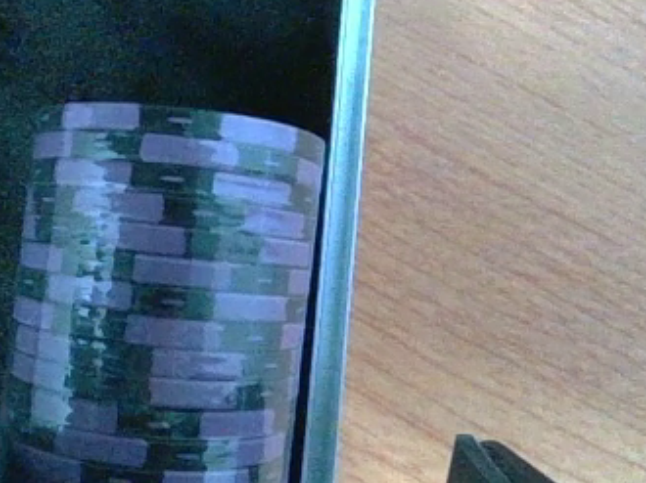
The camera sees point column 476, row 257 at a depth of 15 cm.
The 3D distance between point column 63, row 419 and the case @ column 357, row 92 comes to 6 cm.
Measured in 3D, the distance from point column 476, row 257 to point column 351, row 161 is 5 cm.
